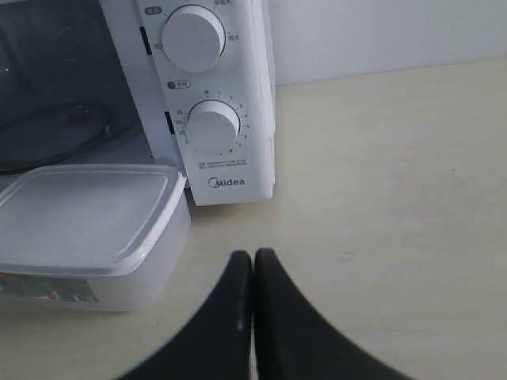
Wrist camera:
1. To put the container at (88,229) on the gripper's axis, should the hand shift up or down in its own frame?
down
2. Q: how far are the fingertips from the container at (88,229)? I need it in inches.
9.5
